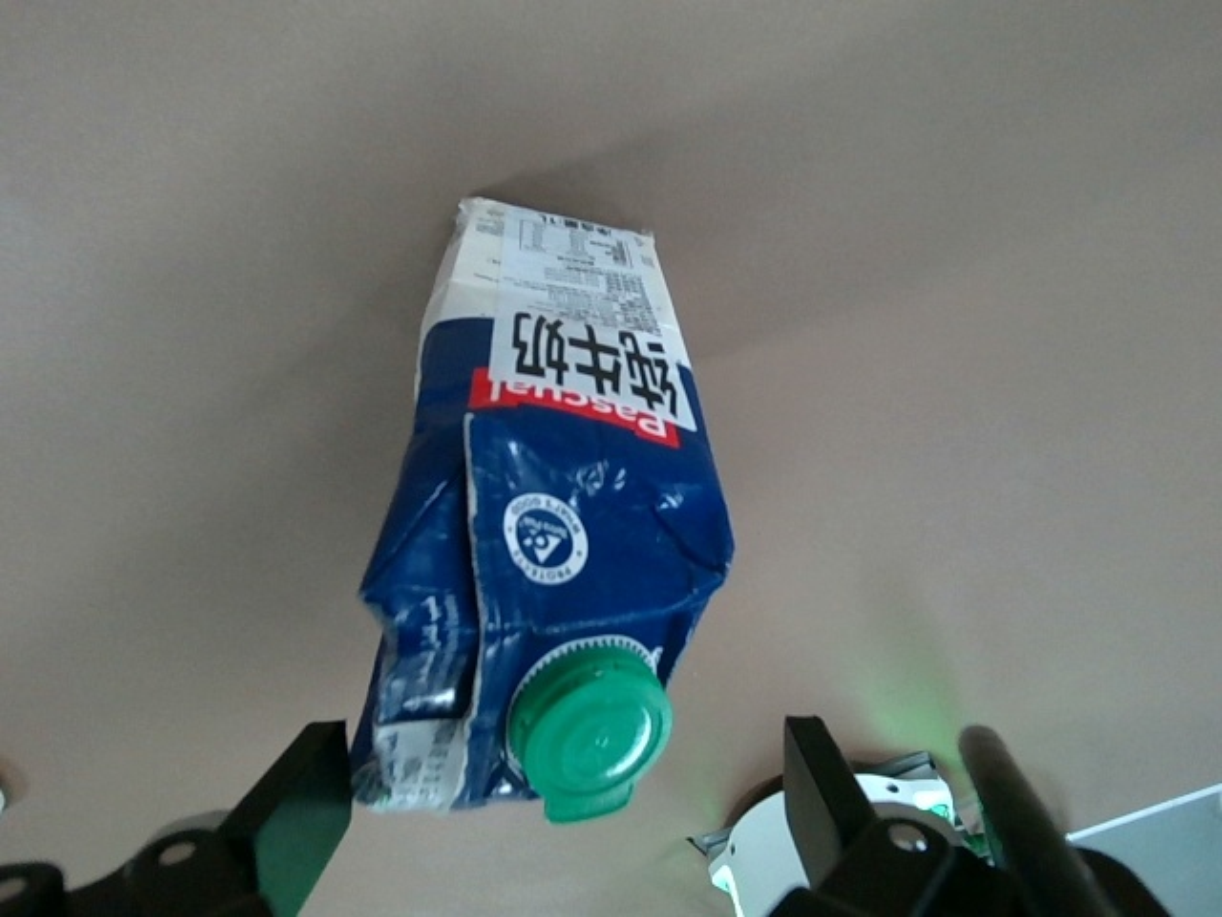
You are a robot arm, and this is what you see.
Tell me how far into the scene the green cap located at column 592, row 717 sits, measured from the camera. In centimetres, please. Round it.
Approximately 14 cm.
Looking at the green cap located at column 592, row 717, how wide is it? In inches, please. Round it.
Approximately 1 in.
